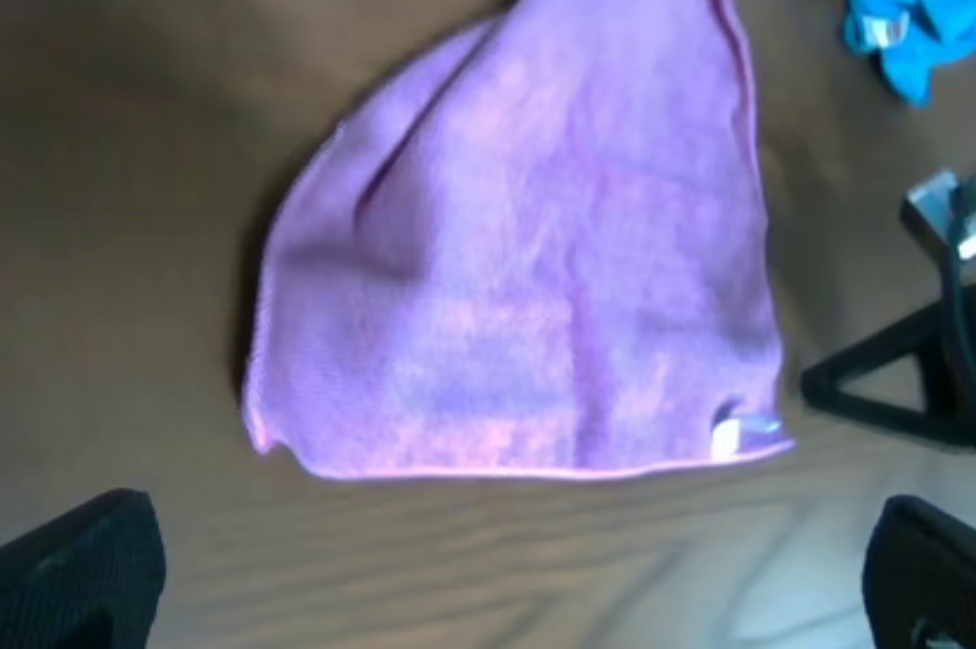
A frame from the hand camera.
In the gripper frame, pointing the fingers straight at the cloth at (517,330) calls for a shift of 0.5 cm right and 9.0 cm down.
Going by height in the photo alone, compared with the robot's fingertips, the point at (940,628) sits lower.
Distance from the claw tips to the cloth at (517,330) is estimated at 21.6 cm.
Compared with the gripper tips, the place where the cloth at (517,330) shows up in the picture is higher.
